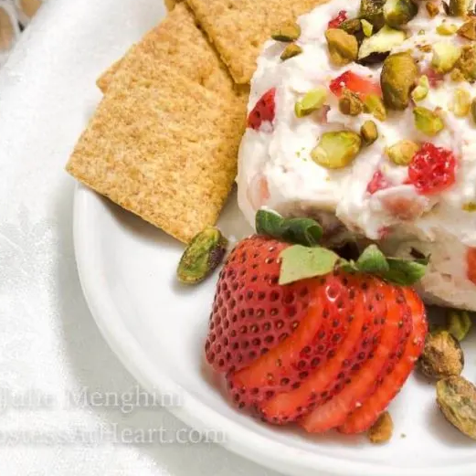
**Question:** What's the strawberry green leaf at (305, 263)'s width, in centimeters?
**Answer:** 0.7 centimeters

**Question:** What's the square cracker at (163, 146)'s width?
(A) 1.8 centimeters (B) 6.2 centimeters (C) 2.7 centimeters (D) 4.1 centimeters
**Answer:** (D)

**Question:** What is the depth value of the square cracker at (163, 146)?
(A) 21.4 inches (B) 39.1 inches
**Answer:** (A)

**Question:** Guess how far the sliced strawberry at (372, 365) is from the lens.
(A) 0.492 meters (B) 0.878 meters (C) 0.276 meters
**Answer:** (A)

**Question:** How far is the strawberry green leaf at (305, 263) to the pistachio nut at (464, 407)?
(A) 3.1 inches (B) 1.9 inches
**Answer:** (B)

